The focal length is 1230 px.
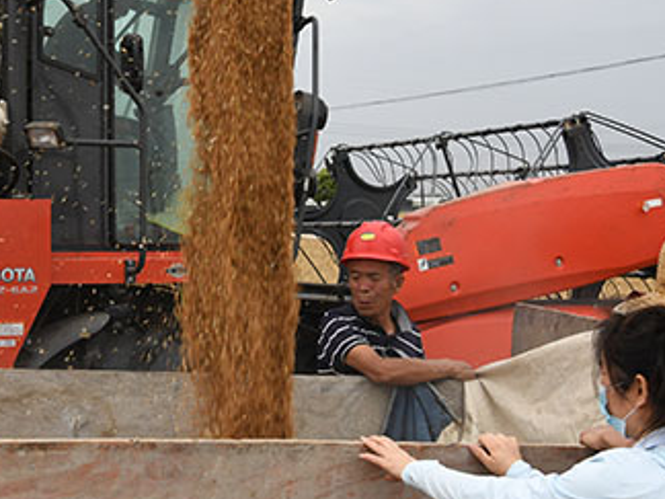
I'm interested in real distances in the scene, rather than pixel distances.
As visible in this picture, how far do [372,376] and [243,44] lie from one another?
3.97 ft

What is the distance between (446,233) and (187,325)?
2393mm

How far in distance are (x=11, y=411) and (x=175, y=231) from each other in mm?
1395

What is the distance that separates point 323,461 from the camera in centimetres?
275

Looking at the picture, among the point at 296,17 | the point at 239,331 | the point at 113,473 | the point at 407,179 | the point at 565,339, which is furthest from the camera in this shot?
the point at 407,179

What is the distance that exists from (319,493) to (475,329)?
3111mm

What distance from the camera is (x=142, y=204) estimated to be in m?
4.96

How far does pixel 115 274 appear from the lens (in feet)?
15.9

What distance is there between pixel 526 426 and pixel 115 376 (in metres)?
1.47

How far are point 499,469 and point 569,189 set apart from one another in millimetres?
3122

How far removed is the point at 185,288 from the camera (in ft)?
12.2

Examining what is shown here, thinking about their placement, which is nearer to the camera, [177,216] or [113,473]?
[113,473]

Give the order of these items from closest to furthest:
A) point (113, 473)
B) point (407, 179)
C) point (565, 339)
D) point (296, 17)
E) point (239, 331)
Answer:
point (113, 473), point (239, 331), point (565, 339), point (296, 17), point (407, 179)

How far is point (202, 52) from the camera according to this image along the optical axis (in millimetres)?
3700

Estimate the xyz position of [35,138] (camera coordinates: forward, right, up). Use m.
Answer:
(4.65, -1.15, 0.43)

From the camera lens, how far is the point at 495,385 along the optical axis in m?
4.55

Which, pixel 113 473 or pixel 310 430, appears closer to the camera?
pixel 113 473

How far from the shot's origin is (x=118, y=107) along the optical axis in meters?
5.11

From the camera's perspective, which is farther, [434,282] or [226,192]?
[434,282]

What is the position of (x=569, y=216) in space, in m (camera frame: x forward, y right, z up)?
(5.76, 1.06, 0.15)

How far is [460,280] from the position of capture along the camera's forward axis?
5832mm

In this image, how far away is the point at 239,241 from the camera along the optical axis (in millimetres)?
3602

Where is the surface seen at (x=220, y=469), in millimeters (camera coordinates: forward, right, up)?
(2680, -244, -476)
